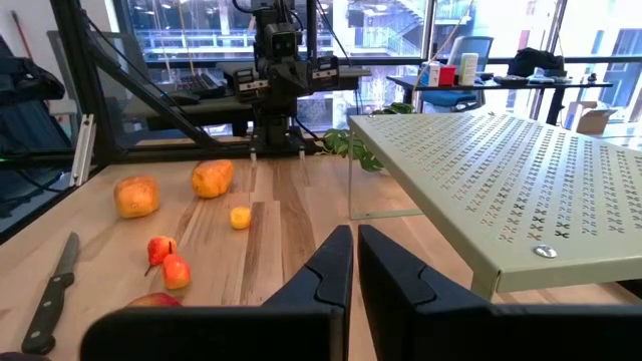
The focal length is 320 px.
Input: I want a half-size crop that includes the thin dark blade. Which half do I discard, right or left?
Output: right
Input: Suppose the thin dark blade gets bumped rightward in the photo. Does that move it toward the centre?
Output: yes
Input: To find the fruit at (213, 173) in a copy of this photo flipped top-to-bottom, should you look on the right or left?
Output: left
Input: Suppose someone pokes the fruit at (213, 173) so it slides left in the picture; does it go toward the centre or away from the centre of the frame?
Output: away from the centre
